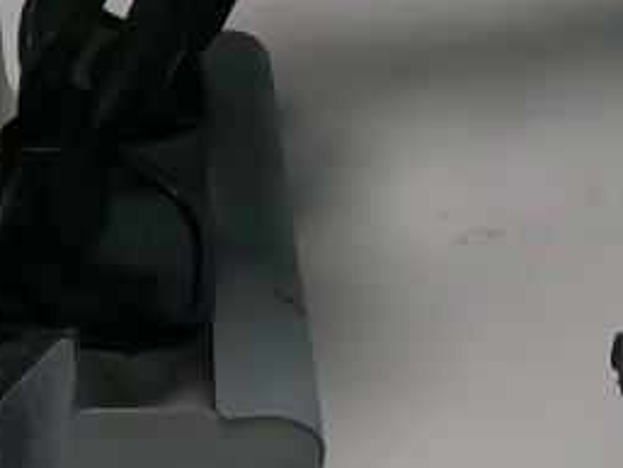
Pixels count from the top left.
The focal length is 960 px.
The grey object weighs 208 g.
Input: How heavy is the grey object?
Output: The grey object weighs 208 g.
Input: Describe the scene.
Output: A long grey object with a rounded edge lies on the left, next to dark, shiny black shapes. The rest is mostly a pale, plain surface with a few small dark marks. A bit of something black pokes in at the right edge.
Input: Is the spot at <139, 64> out past 80 mm from the camera? (yes/no)
Output: yes
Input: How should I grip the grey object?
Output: Close the gripper gently across its narrow width, keeping clear of the dark items beside it.
Input: Tell which is farther away: the spot at <519, 59> or the point at <204, 369>.
Output: the spot at <519, 59>
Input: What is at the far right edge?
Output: It is a small black object, only partly in view.
